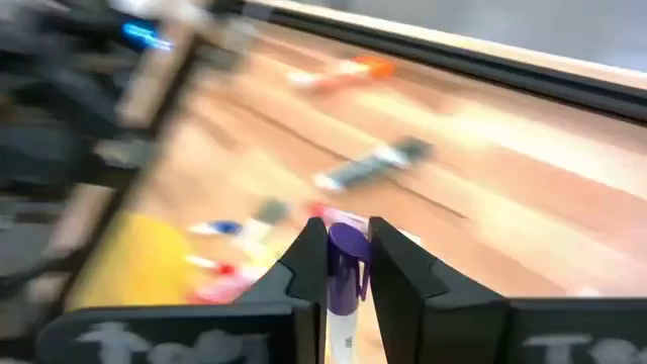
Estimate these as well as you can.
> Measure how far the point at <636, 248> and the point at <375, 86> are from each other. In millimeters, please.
281 mm
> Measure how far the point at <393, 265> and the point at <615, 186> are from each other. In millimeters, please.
279 mm
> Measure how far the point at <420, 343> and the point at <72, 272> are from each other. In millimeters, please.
795 mm
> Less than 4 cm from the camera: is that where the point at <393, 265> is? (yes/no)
No
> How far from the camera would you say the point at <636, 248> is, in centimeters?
23.9 cm
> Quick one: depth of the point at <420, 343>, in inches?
2.5 in
